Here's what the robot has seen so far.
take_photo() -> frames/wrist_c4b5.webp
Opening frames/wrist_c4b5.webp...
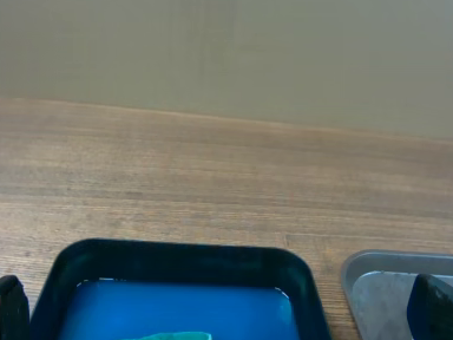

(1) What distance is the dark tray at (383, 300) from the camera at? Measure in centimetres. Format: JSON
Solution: {"estimate_cm": 32.6}
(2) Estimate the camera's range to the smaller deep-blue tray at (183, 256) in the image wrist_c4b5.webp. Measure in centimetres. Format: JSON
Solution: {"estimate_cm": 30.3}
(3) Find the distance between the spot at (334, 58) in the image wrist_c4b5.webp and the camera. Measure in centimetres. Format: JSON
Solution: {"estimate_cm": 57.4}
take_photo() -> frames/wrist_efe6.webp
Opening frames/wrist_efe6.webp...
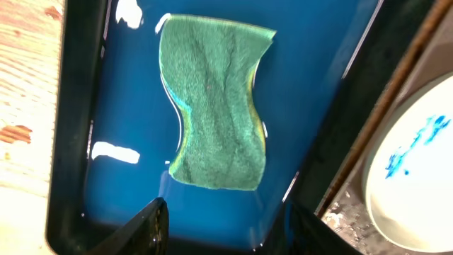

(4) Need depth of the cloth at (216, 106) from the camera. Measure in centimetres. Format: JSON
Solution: {"estimate_cm": 15.0}
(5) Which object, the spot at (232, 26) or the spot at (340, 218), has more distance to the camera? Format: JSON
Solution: {"estimate": "spot at (340, 218)"}
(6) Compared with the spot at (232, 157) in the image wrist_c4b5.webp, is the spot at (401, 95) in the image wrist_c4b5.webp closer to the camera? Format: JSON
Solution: {"estimate": false}
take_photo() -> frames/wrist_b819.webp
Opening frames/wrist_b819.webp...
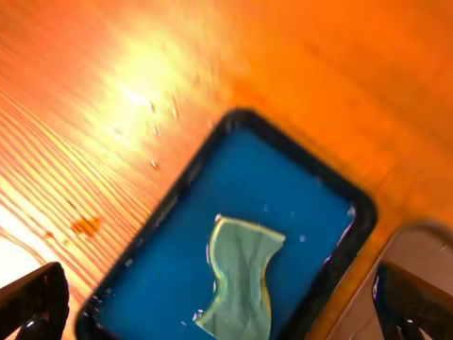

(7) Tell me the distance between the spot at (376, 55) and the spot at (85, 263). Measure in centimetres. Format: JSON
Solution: {"estimate_cm": 40.8}
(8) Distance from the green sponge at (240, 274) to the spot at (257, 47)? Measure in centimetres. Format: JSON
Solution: {"estimate_cm": 25.3}
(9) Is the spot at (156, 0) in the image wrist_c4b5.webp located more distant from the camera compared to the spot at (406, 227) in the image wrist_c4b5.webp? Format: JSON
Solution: {"estimate": true}
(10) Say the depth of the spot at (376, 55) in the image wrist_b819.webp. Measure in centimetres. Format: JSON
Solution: {"estimate_cm": 37.0}
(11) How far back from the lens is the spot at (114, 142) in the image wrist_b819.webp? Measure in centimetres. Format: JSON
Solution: {"estimate_cm": 32.9}
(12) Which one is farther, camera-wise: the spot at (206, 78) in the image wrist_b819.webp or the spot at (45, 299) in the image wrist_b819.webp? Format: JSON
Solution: {"estimate": "spot at (206, 78) in the image wrist_b819.webp"}
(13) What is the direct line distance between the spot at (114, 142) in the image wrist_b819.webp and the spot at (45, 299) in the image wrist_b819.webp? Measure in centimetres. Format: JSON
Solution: {"estimate_cm": 26.5}
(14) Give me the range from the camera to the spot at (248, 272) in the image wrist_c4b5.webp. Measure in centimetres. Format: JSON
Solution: {"estimate_cm": 31.2}
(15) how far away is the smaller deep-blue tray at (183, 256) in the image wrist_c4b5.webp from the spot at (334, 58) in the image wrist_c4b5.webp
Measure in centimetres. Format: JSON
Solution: {"estimate_cm": 41.0}
